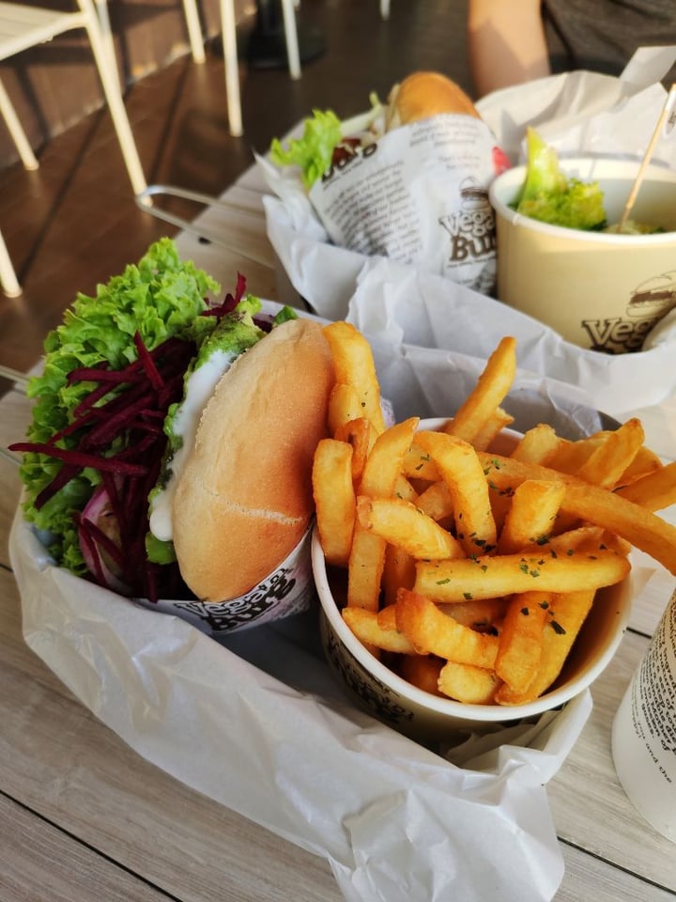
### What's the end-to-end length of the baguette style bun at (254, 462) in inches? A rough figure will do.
4 inches

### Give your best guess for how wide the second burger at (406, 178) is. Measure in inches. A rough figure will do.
4 inches

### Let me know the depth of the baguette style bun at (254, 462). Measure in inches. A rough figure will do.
12 inches

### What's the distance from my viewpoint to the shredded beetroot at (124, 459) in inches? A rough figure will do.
14 inches

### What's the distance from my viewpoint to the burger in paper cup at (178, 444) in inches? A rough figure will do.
13 inches

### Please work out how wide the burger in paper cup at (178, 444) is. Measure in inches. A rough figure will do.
4 inches

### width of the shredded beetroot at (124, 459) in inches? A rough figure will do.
2 inches

